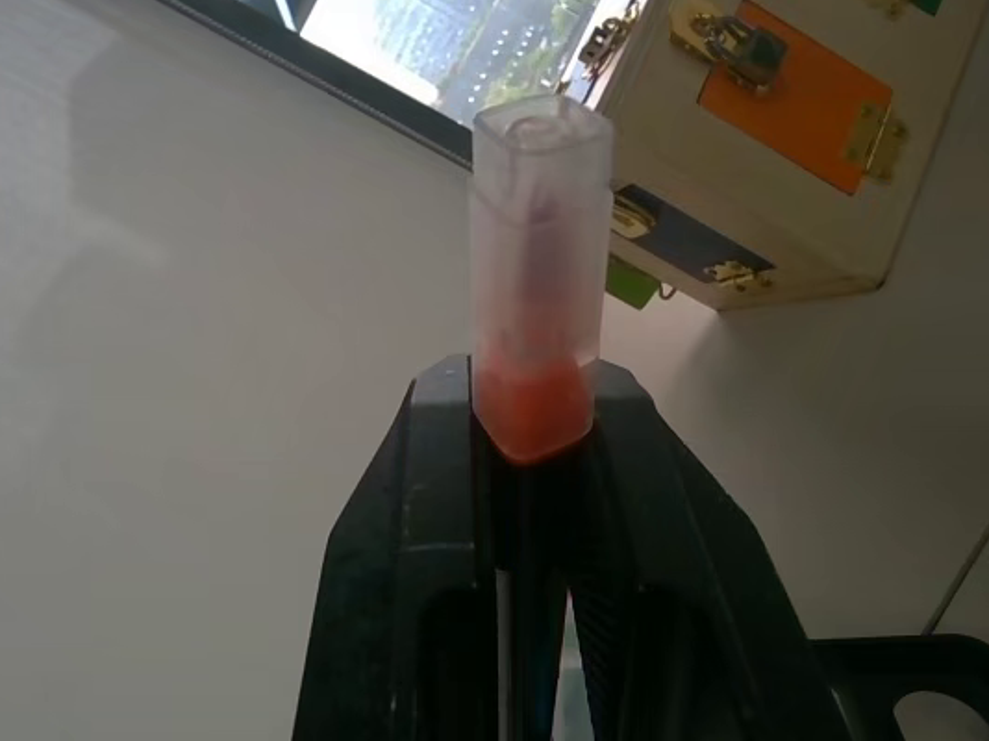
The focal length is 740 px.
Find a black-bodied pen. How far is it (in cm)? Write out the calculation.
Pixel: (541, 276)
Edges: (533, 462), (543, 97)
Span in pixels = √((543 − 533)² + (462 − 97)²) = 365 px
Actual span ≈ 3.4 cm
Depth = focal length × actual span / span in pixels = 740 × 3.4 / 365 = 6.9 cm
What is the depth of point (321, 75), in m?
0.692
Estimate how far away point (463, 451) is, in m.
0.070
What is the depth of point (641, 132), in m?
0.260
